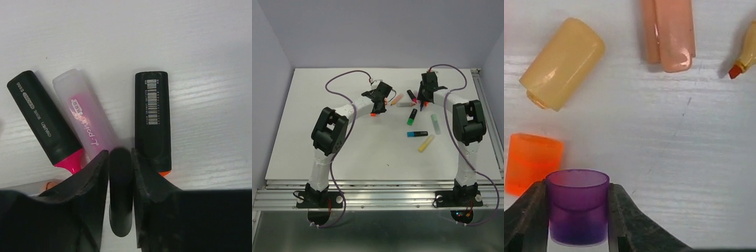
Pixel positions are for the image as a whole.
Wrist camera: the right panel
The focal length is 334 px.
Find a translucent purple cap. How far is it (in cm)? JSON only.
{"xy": [577, 216], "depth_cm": 14.7}
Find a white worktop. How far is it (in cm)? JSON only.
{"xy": [719, 174], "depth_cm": 18.5}
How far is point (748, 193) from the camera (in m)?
0.188
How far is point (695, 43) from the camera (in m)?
0.169
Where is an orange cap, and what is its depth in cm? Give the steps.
Location: (532, 163)
Opposite edges: (506, 163), (559, 169)
Apparent size = sqrt((559 - 506)**2 + (169 - 163)**2) = 53 px
Actual size ~ 2.7 cm
Depth = focal length * actual size / apparent size = 334 * 2.7 / 53 = 17.0 cm
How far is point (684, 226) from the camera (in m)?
0.093
